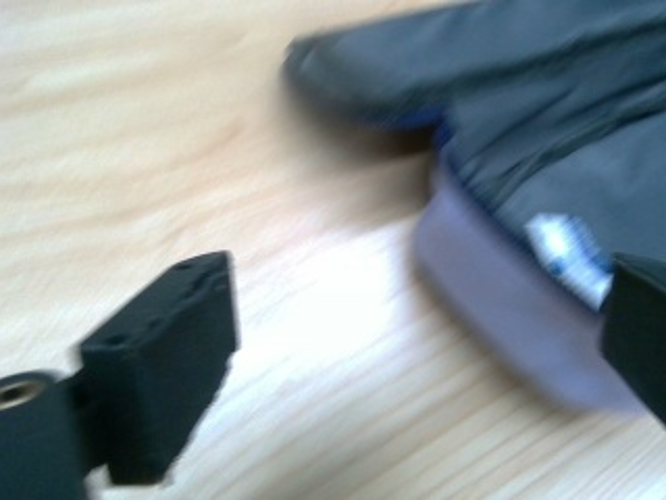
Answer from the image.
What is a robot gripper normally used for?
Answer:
It is used for grasping and moving objects.
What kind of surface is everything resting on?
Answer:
A light wooden surface
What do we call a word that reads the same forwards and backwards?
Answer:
A word that reads the same both ways is called a palindrome.
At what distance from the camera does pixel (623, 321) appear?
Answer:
approximately 8.0 centimetres
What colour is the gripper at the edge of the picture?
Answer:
Black
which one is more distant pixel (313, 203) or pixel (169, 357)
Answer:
pixel (313, 203)
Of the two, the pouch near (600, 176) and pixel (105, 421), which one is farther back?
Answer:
the pouch near (600, 176)
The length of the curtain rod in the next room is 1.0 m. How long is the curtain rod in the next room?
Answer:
The curtain rod in the next room is 1.0 m long.
